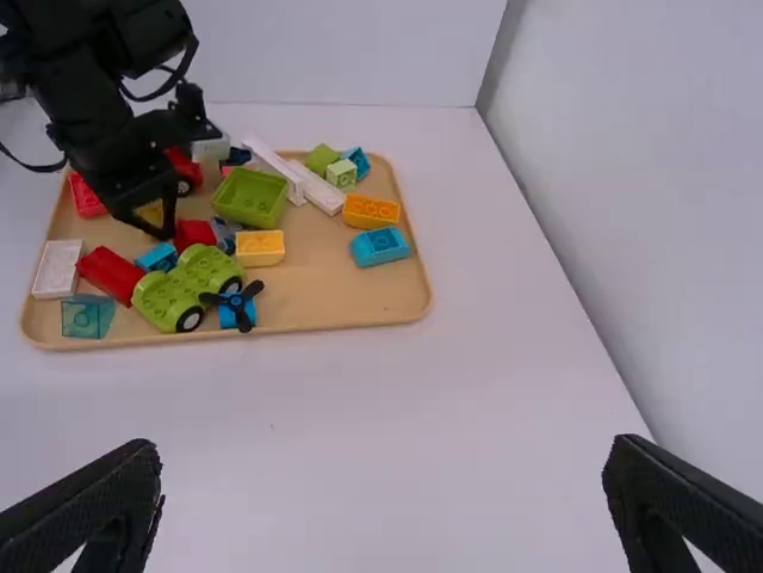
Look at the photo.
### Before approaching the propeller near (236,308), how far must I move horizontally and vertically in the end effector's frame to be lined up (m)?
0.135 m left / 0.126 m down.

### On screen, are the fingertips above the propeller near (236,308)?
No.

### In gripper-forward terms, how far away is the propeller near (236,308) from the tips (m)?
0.305 m.

